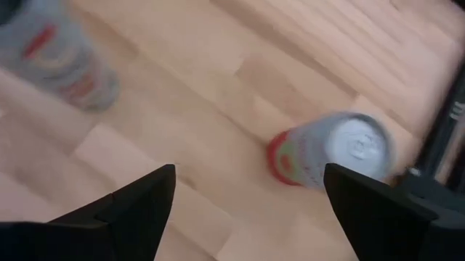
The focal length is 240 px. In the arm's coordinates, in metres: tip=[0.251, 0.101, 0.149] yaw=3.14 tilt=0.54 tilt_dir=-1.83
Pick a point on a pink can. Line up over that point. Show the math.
Pink can: pixel (328, 148)
Spot straight below the gripper: (217, 169)
Offset right in the image ≈ 0.067 m
Offset up in the image ≈ 0.015 m
Image right, in the arm's axes = (cos(yaw), sin(yaw)) = (cos(3.14), sin(3.14)) = (-1.000, 0.002)
Image up, in the arm's axes = (-sin(yaw), cos(yaw)) = (-0.002, -1.000)
Move = offset right * image right + offset up * image up = 0.067 * (-1.000, 0.002) + 0.015 * (-0.002, -1.000) = (-0.067, -0.015) m
Goal = tip + move = (0.251, 0.101) + (-0.067, -0.015) = (0.184, 0.086) m
Length of the move = sqrt((-0.067)^2 + (-0.015)^2) = 0.069 m
Already lined up (within 0.02 m)? 0.069 >= 0.02, so no
